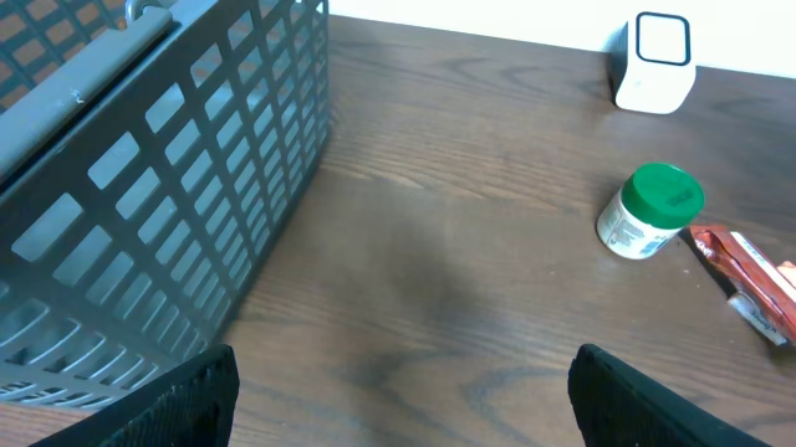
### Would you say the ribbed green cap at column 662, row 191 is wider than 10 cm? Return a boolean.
False

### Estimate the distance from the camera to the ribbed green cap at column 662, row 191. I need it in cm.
Its depth is about 37.2 cm.

